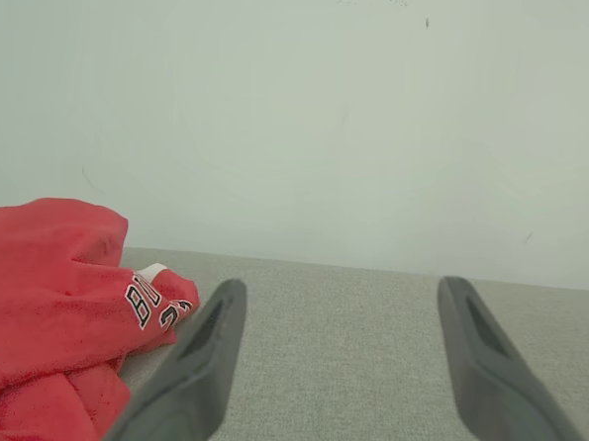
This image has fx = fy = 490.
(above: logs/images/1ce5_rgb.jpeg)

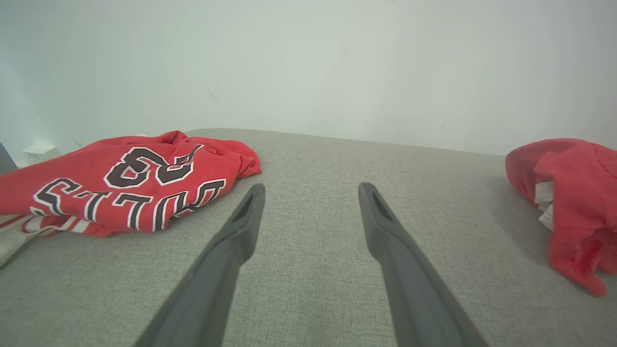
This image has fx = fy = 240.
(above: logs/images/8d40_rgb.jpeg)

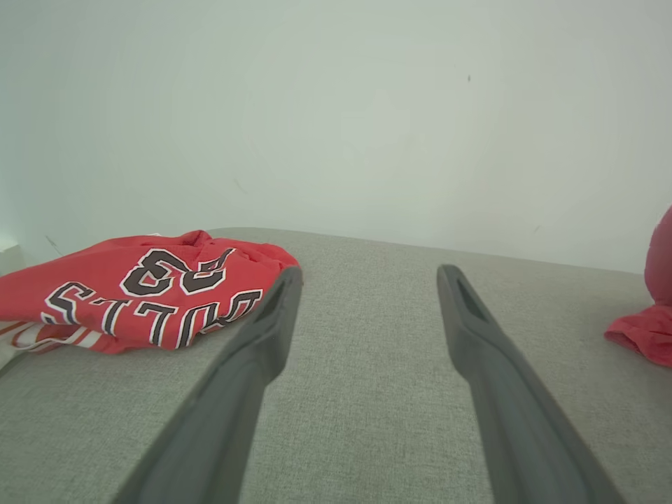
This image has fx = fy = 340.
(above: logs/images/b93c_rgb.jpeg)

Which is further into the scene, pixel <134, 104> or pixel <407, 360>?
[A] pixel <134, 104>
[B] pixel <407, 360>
[A]
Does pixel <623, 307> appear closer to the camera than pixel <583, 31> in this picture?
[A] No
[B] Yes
[B]
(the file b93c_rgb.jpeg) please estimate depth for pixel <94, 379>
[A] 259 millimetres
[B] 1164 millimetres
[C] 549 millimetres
[A]
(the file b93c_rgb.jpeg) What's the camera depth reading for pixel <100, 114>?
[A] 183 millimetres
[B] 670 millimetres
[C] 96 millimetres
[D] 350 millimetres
[B]
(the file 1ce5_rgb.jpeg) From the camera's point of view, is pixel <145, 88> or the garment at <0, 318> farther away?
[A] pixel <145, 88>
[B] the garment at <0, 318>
[A]
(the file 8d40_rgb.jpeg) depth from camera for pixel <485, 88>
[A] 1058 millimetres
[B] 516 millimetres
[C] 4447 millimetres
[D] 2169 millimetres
[B]
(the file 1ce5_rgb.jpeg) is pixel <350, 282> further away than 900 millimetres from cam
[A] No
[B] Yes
[A]
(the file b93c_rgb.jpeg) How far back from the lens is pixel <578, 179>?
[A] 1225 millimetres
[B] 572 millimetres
[B]
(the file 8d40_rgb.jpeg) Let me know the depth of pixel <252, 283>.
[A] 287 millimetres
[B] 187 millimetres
[B]
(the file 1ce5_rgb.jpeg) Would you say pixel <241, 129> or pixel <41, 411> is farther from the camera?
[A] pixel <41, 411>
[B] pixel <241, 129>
[B]
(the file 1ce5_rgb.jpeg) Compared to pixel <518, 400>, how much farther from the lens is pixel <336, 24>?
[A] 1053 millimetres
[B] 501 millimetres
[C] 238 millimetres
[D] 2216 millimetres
[B]
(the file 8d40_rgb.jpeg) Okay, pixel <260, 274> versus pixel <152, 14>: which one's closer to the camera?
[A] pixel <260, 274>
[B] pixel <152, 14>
[A]
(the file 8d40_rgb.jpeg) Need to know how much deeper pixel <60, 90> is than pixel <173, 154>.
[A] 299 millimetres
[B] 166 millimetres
[A]
